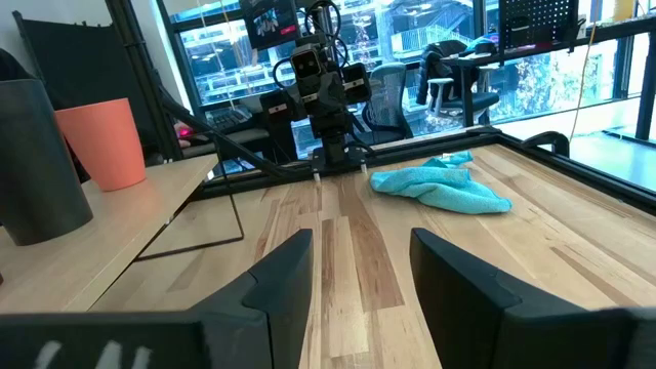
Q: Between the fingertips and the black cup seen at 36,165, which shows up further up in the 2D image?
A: the black cup seen at 36,165
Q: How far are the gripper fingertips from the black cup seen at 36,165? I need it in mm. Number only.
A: 305
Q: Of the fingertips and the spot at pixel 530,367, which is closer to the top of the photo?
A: the fingertips
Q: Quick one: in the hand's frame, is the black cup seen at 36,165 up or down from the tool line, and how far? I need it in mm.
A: 25 down
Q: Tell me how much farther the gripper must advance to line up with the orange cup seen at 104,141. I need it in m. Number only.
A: 0.282
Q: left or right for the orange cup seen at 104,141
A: left
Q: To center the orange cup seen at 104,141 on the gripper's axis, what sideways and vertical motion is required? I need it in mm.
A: 279 to the left, 32 down
